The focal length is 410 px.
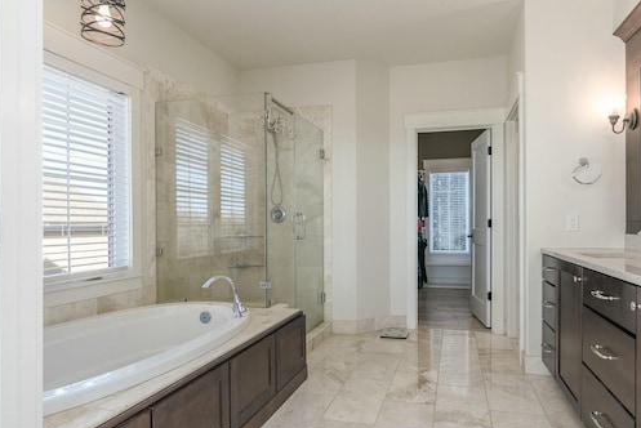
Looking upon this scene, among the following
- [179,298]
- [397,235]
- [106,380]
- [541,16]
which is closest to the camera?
[106,380]

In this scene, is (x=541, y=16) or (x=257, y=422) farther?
(x=541, y=16)

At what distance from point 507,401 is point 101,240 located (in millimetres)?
2659

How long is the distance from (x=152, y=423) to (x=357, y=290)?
2.57 metres

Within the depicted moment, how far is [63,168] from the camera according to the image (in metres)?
2.37

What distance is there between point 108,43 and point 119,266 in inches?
54.1

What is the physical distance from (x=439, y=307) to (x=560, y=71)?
3.18 meters

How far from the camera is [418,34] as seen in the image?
11.0 ft

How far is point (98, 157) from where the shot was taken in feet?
8.54

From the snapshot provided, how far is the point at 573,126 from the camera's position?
8.59ft

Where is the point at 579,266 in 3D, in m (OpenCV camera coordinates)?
(1.33, 0.27, 1.98)

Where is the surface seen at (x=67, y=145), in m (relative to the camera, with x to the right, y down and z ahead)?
(-1.39, -0.38, 2.38)

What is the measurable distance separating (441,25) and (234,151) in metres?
1.95

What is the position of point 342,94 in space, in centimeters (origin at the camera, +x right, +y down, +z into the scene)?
(22, -115, 392)

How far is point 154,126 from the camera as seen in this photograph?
3033mm

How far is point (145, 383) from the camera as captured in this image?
5.16 feet

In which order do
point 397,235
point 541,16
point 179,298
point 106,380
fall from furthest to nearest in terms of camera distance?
point 397,235, point 179,298, point 541,16, point 106,380

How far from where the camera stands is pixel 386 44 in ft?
11.7

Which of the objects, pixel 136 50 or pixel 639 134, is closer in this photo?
pixel 639 134

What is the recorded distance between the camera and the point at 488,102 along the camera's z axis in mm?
3773

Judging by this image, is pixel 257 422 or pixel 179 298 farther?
pixel 179 298

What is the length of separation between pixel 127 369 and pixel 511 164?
3.41m

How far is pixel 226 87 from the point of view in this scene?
403 cm
